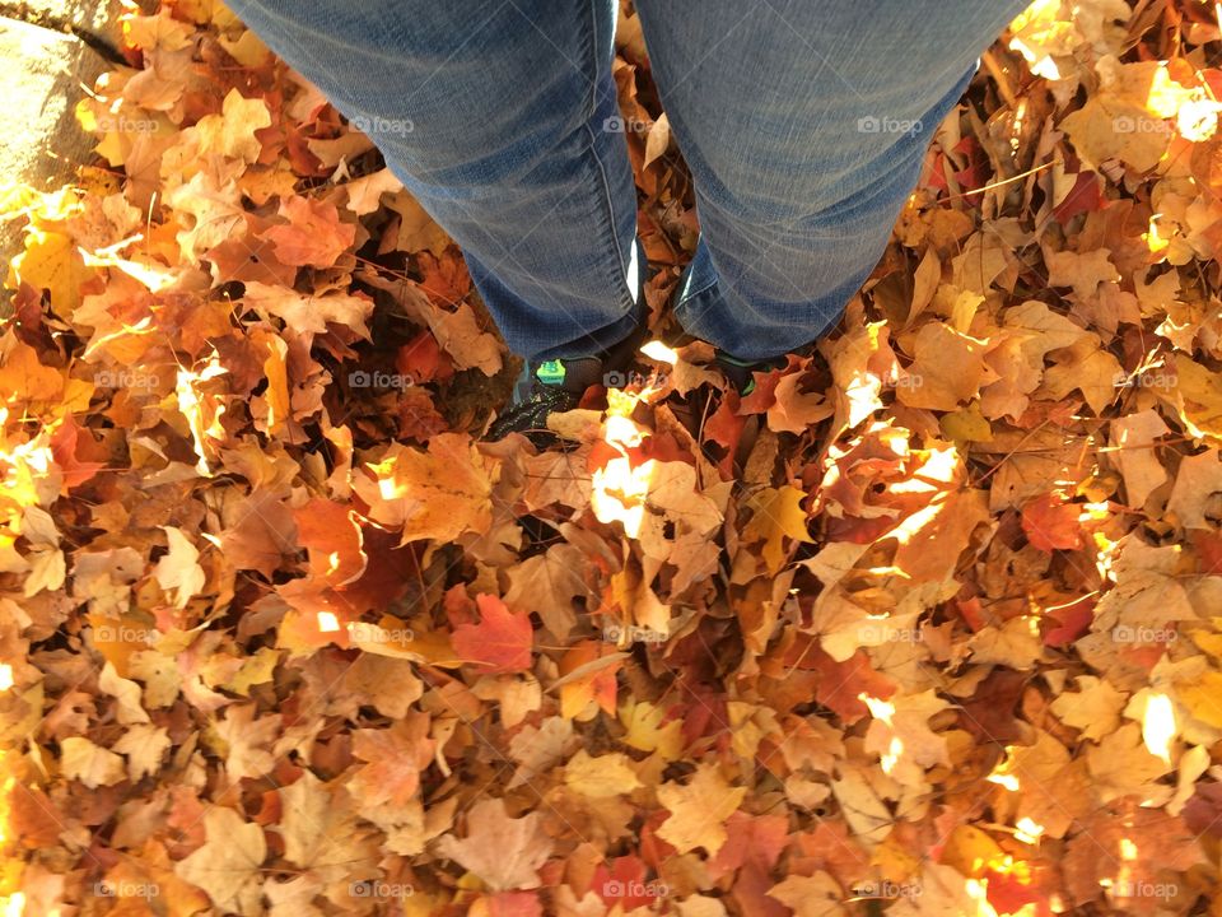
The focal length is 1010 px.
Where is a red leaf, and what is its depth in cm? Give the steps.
Pixel: (495, 638)
Edge pixels: (463, 624), (530, 655)
Apparent span = √((530 − 463)² + (655 − 624)²) = 74 px
Real span ≈ 5.5 cm
Depth = focal length × real span ÷ apparent span = 1010 × 5.5 ÷ 74 = 75.1 cm
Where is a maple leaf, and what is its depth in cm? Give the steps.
Pixel: (430, 489)
Edge pixels: (355, 490), (491, 487)
Apparent span = √((491 − 355)² + (490 − 487)²) = 136 px
Real span ≈ 10.4 cm
Depth = focal length × real span ÷ apparent span = 1010 × 10.4 ÷ 136 = 77.2 cm
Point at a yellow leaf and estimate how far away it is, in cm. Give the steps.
Pixel: (699, 810)
Edge pixels: (674, 846), (723, 777)
Apparent span = √((723 − 674)² + (846 − 777)²) = 85 px
Real span ≈ 6.4 cm
Depth = focal length × real span ÷ apparent span = 1010 × 6.4 ÷ 85 = 76.0 cm
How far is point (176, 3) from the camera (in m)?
0.94
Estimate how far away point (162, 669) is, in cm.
81.5
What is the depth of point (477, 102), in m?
0.53
